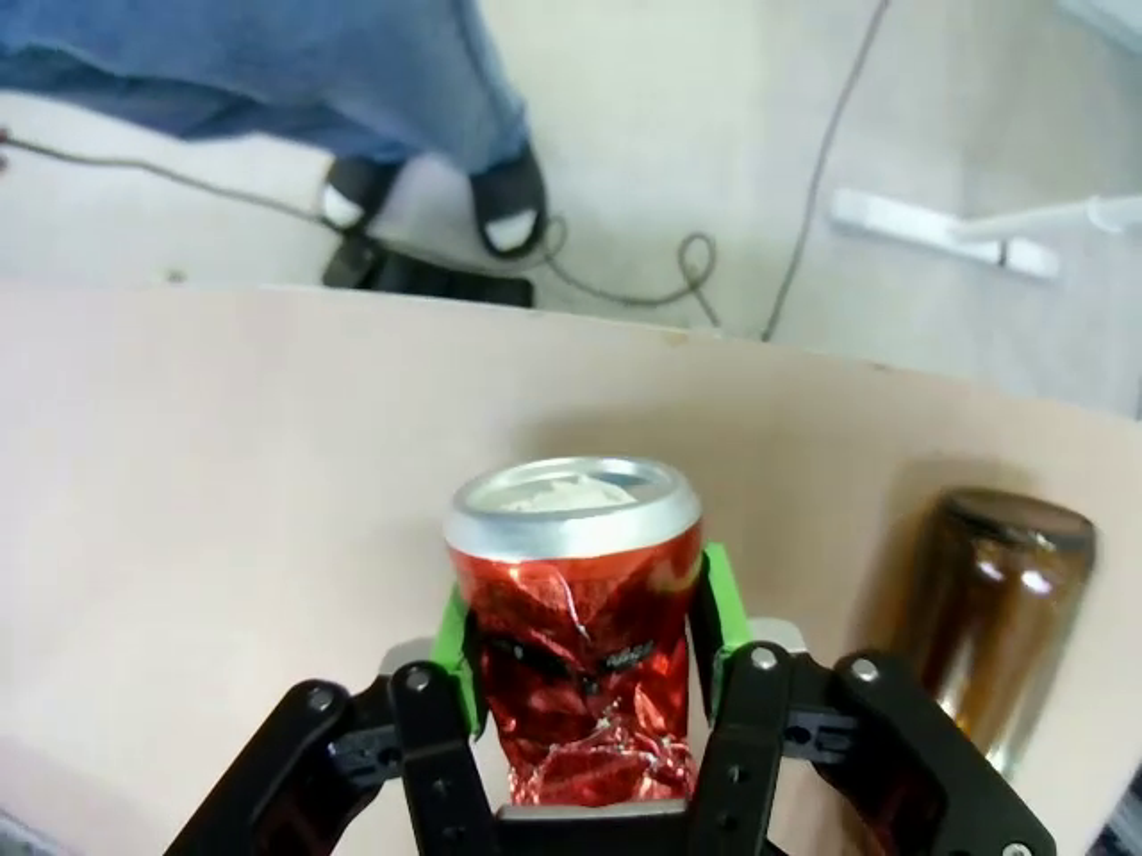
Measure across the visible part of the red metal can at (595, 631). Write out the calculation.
Physical size ≈ 4.1 cm
Opposite edges: (480, 631), (684, 631)
Size in the image = 684 - 480 = 204 px
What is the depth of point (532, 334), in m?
0.165
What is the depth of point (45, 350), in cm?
17.3
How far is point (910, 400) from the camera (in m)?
0.164
